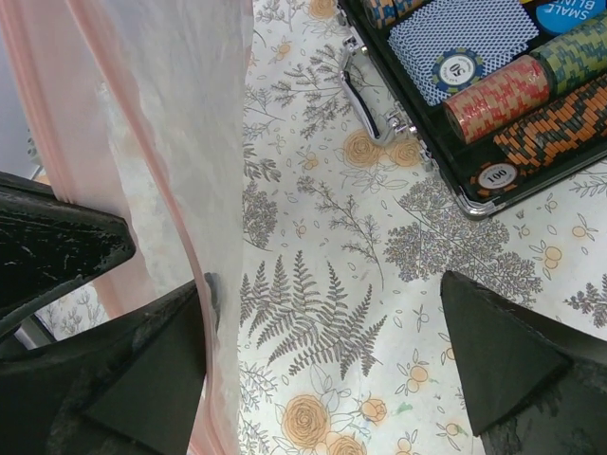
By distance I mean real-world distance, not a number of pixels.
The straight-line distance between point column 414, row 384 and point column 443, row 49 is twenty-seven centimetres.
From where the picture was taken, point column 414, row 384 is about thirty centimetres away.
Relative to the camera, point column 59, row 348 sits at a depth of eight centimetres.
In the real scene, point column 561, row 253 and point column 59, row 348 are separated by thirty-one centimetres, point to point.
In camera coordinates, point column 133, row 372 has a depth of nine centimetres.
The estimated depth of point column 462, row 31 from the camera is thirty-three centimetres.
